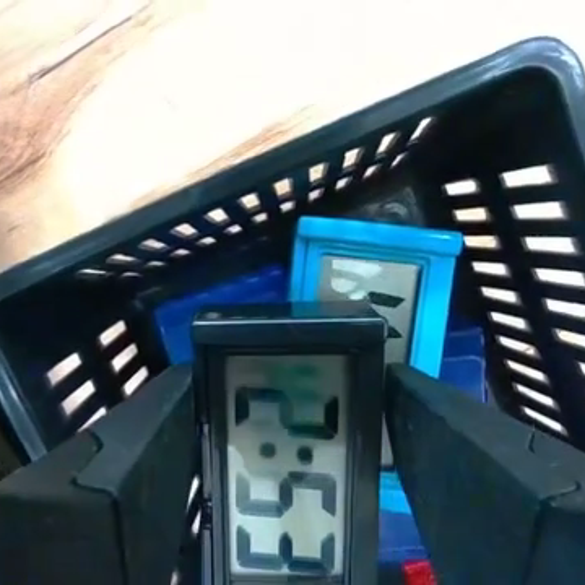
If the black slatted basket at (528, 212) swapped spots with whatever lies at the centre of the frame, would the black slatted basket at (528, 212) head right or left? Answer: left
Which side of the black slatted basket at (528, 212) do I nudge, right or left, so it ends up farther from the middle of the image? Answer: left
